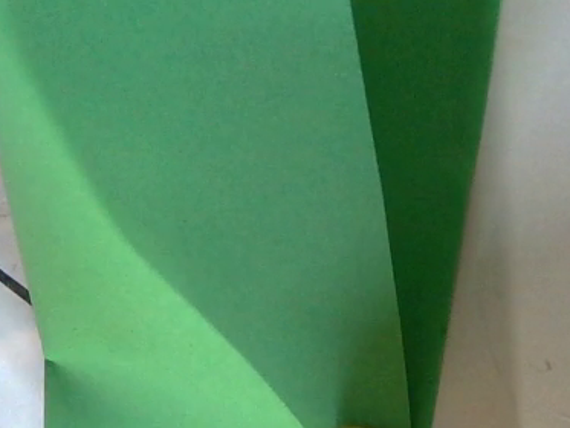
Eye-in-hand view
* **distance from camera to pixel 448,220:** 7.8 cm
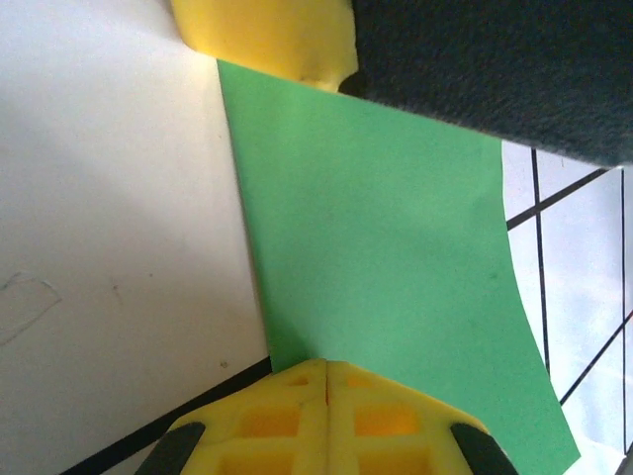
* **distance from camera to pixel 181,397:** 7.5 cm
